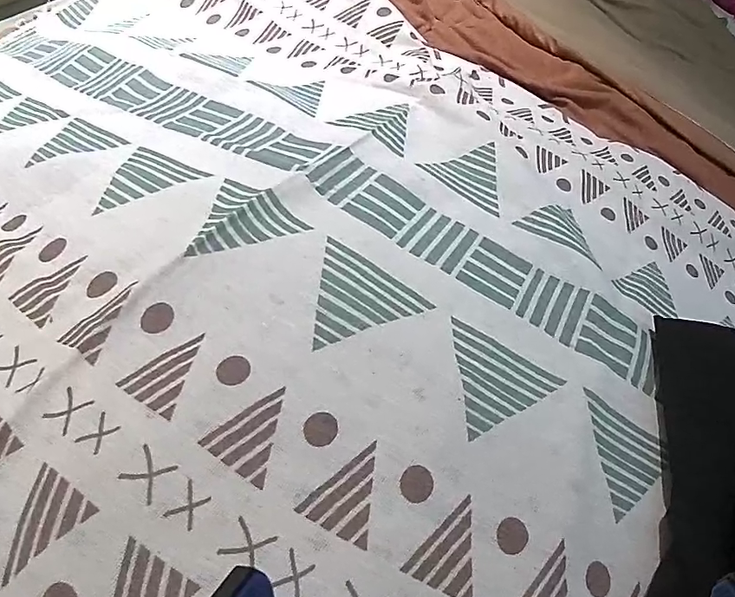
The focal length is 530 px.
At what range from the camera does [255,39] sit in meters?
0.490

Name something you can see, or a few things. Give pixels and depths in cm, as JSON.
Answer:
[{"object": "tan blanket", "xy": [647, 52], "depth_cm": 76.8}]

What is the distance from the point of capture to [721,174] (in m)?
0.562

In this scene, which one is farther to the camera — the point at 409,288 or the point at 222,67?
the point at 222,67

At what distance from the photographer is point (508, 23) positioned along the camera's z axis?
0.635 m

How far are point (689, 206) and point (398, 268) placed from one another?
0.348m

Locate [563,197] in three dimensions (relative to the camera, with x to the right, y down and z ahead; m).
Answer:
(0.155, -0.088, 0.414)

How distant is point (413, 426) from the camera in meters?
0.227

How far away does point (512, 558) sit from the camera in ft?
0.622

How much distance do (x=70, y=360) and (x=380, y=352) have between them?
144mm

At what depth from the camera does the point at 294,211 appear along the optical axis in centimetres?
30.5

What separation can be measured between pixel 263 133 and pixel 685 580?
36.7 cm

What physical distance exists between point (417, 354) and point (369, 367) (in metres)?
0.027

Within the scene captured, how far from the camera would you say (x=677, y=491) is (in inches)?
8.49

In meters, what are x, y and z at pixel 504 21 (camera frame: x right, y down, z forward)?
(0.157, -0.383, 0.636)

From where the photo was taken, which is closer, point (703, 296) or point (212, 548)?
point (212, 548)

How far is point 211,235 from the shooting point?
27.6cm

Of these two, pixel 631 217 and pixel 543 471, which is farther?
pixel 631 217
